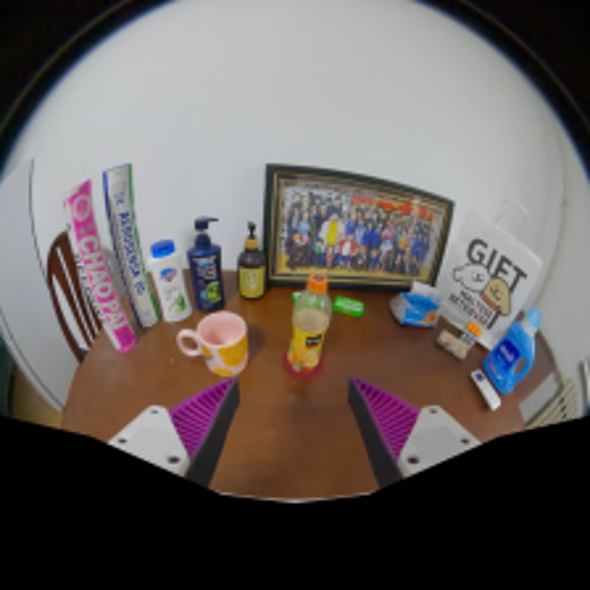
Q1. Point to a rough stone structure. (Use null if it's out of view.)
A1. null

Q2. Do you have the dark pump bottle in sight? Write 1 for yes and 0 for no.
A2. 1

Q3. What's the length of the vector from the surface at (385, 291) to the surface at (222, 111)? Answer in inches.
A3. 30.1

Q4. From the camera, how far is the small dark bottle at pixel (254, 262)? Answer in inches. (Use null if it's out of view.)
A4. 22.0

Q5. Compute the depth of the white bottle in camera coordinates. Answer in inches. (Use null if it's out of view.)
A5. 18.2

Q6. Okay, the surface at (370, 151) versus the surface at (235, 238): which one's closer to the camera?
A6. surface at (370, 151)

Q7. Locate a brown wooden table with one point. (Use null if it's out of view.)
A7. (296, 435)

